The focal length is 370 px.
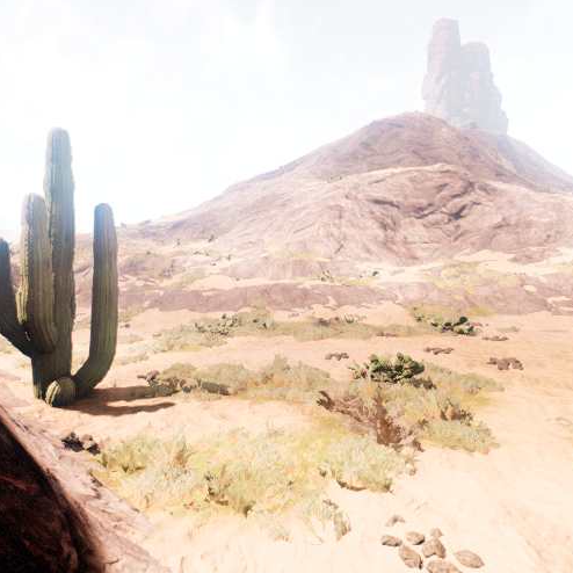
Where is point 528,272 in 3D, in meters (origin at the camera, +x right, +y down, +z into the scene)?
(10.99, -0.70, 17.24)

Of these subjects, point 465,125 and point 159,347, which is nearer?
point 159,347

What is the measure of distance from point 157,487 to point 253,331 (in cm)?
1085

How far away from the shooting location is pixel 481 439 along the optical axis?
4.13 metres

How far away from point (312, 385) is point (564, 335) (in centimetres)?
969

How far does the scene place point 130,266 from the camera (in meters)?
25.0

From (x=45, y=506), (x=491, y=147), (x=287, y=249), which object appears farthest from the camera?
(x=491, y=147)

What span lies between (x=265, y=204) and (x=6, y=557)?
114 ft

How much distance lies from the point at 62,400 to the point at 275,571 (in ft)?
13.6

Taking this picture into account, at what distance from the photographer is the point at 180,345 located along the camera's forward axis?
1067 cm

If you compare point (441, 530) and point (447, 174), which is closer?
point (441, 530)

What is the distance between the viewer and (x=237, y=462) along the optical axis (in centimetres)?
323

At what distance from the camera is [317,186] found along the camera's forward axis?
35244 mm

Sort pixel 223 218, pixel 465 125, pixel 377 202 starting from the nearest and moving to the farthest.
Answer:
1. pixel 377 202
2. pixel 223 218
3. pixel 465 125

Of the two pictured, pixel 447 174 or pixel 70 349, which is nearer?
pixel 70 349

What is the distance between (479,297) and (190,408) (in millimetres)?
14704

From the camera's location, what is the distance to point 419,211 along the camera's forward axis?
25.4 metres

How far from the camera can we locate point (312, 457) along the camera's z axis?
354 centimetres

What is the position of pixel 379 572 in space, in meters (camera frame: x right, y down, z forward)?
(0.54, 1.67, 2.24)

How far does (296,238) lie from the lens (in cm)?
2440

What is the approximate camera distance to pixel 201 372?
274 inches

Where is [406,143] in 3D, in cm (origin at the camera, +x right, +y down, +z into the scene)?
(1284, -1543, 3977)

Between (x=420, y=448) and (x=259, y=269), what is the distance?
58.5 feet
